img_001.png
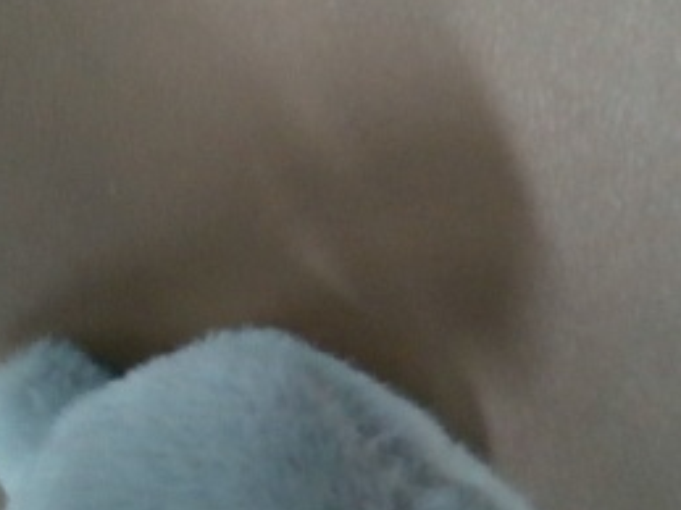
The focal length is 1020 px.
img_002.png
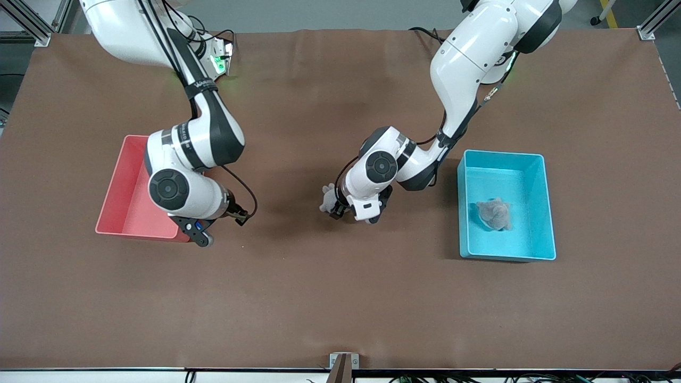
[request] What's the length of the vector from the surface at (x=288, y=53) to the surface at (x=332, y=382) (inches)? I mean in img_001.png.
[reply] 1.8 inches
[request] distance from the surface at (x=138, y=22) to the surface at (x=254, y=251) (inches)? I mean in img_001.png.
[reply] 1.5 inches
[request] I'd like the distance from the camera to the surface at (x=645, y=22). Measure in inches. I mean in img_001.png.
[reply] 5.6 inches
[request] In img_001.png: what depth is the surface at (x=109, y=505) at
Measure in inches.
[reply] 5.1 inches
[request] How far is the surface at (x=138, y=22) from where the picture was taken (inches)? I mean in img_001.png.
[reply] 5.6 inches
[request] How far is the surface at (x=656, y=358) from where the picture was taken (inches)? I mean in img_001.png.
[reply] 6.5 inches
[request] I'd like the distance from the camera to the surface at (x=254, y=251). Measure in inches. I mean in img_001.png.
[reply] 6.2 inches
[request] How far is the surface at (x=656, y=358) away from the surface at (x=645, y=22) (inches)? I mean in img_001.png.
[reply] 2.2 inches
